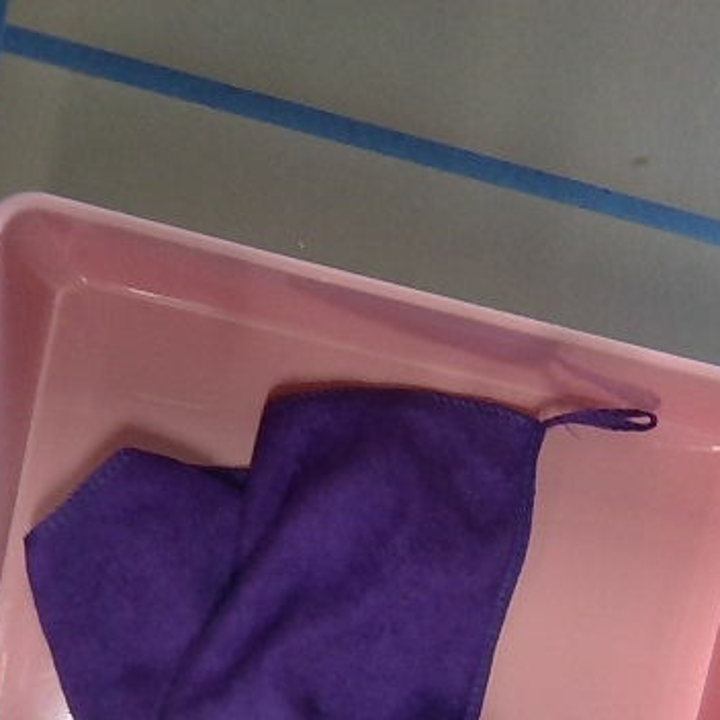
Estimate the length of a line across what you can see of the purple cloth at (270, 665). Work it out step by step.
Physical span ≈ 17.3 cm
Opposite edges: (55, 665), (487, 667)
Apparent span = sqrt((487 - 55)^2 + (667 - 665)^2) = 432 px
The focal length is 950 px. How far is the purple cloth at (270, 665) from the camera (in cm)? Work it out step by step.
Distance = focal length * physical span / apparent span = 950 * 17.3 / 432 = 38.0 cm
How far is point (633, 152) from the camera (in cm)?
39.5
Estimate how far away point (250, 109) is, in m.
0.364
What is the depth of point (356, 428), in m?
0.367
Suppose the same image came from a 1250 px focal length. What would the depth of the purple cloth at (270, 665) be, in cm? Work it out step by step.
Distance = focal length * physical span / apparent span = 1250 * 17.3 / 432 = 50.1 cm
